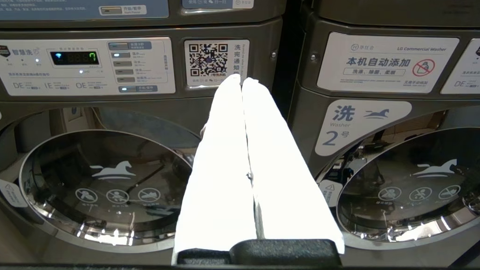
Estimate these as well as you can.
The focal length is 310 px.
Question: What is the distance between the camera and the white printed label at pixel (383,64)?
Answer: Depth: 49.0 centimetres.

